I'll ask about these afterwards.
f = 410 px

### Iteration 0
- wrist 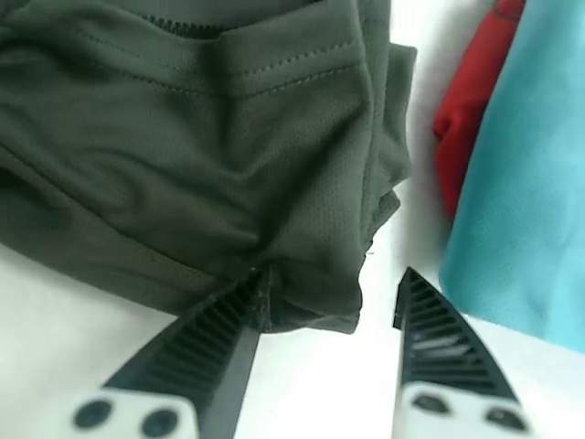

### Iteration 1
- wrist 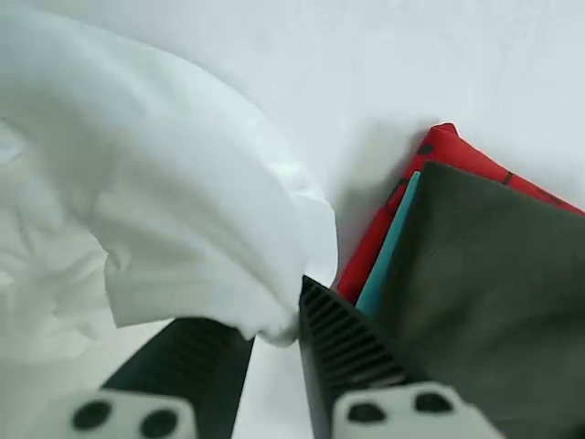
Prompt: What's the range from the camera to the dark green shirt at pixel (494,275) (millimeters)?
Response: 187 mm

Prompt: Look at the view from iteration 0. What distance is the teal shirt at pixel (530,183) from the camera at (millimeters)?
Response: 125 mm

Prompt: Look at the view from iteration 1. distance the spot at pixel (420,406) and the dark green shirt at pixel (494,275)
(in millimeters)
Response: 129 mm

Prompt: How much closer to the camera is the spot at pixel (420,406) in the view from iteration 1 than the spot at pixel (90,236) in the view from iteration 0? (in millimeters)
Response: 49 mm

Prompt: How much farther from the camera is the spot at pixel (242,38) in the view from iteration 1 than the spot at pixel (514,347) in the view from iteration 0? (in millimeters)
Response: 70 mm

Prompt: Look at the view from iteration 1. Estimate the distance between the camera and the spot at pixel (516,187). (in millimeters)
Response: 234 mm

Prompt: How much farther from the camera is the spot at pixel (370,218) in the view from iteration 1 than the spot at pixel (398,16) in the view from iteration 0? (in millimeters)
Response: 76 mm

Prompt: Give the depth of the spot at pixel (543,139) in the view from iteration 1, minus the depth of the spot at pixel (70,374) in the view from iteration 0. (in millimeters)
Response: 129 mm

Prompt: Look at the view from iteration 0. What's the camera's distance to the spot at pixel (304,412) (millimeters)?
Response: 139 mm

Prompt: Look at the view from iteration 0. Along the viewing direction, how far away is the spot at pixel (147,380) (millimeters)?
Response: 81 mm

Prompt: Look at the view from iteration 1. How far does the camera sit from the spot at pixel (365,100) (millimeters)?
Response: 239 mm

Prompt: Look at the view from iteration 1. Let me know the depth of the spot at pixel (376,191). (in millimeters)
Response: 243 mm

